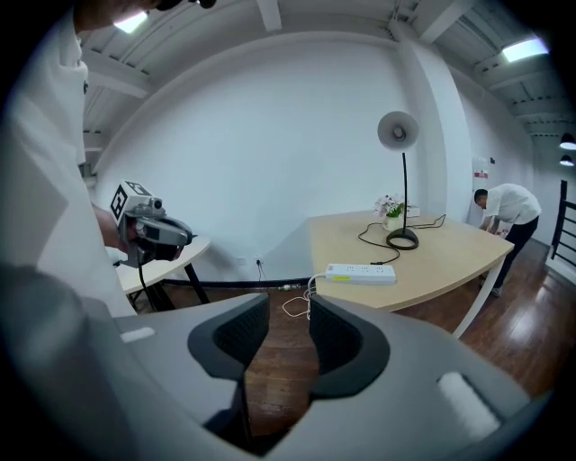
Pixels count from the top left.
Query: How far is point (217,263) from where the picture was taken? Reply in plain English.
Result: Point (217,263) has a depth from the camera of 55.5 inches.
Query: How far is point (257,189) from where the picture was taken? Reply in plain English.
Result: Point (257,189) has a depth from the camera of 43.5 inches.
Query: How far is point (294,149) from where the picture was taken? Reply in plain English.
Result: Point (294,149) has a depth from the camera of 38.2 inches.
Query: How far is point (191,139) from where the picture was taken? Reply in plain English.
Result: Point (191,139) has a depth from the camera of 38.7 inches.
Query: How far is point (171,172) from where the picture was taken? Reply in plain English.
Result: Point (171,172) has a depth from the camera of 43.4 inches.
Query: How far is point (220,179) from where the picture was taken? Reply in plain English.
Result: Point (220,179) has a depth from the camera of 43.4 inches.
